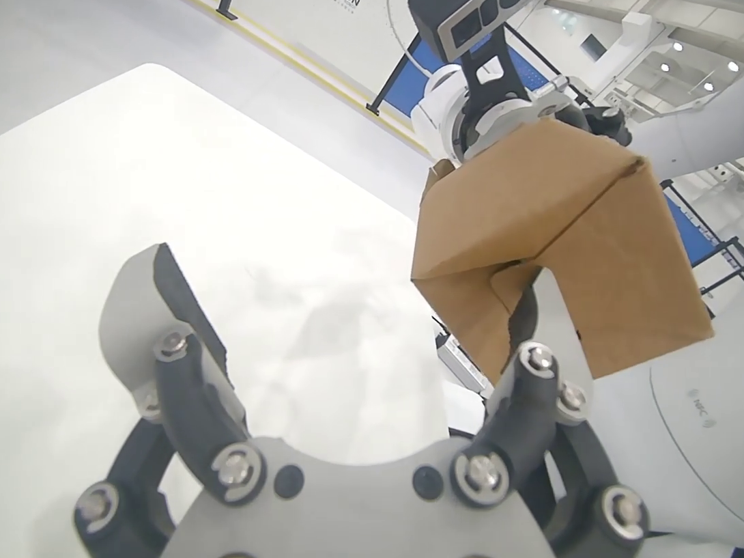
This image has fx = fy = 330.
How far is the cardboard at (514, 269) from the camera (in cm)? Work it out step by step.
Real size ≈ 7.9 cm
Endpoints: (428, 302), (668, 211)
Size in pixels = sqrt((668 - 428)^2 + (302 - 211)^2) = 257 px
Distance from the camera = focal length * real size / size in pixels = 330 * 7.9 / 257 = 10.1 cm
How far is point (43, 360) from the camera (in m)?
0.228
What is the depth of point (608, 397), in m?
0.397
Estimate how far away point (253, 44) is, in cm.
249.6
